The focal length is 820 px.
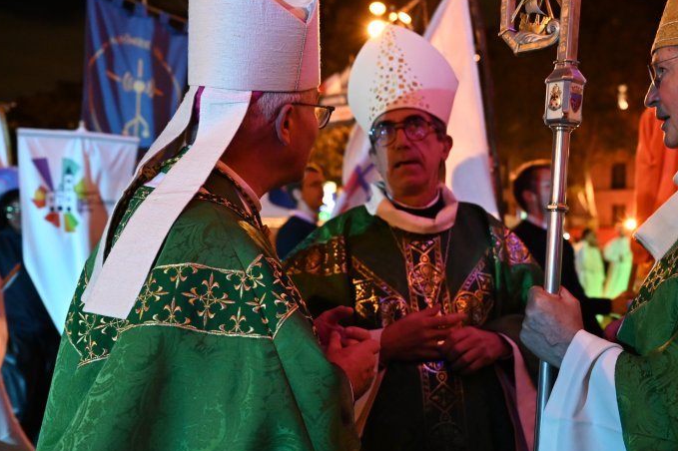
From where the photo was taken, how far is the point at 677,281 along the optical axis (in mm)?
2048

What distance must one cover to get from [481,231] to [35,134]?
397cm

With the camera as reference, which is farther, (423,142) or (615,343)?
(423,142)

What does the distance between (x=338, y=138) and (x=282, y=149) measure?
17387mm

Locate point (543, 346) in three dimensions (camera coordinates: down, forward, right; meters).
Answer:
(0.33, 2.22, 0.56)

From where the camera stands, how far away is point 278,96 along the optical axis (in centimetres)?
214

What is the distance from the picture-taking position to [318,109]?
7.54ft

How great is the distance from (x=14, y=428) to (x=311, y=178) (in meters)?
4.69

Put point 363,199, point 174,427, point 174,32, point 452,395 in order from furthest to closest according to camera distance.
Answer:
point 174,32 > point 363,199 > point 452,395 > point 174,427

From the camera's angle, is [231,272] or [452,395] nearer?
[231,272]

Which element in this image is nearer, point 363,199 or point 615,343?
point 615,343

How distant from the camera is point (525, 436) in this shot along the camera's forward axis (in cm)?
300

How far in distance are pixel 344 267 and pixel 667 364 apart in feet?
4.97

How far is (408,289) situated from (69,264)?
3.46 metres

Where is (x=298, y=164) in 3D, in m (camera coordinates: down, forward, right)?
(-0.17, 2.24, -0.11)

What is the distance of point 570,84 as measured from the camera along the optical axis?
90.3 inches

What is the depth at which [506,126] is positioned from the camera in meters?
28.8

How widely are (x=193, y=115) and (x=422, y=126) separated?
57.9 inches

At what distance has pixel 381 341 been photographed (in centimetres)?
288

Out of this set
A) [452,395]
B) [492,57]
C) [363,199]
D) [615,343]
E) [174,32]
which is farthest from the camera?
[492,57]

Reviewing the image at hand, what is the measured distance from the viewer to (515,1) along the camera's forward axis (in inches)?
96.7

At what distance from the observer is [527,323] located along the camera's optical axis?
228 cm

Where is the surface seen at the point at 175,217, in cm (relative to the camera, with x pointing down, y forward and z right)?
(-2, 182, -36)
